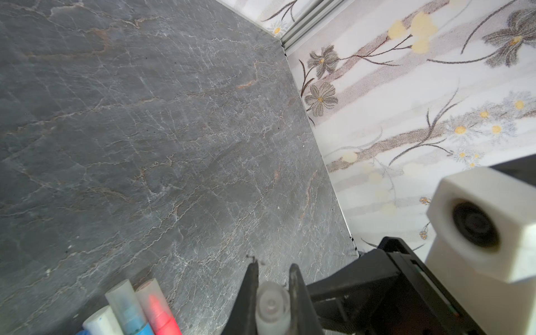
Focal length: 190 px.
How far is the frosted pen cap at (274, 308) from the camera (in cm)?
6.5
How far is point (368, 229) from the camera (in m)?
0.619
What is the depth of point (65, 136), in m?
0.148
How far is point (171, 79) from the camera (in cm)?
23.6
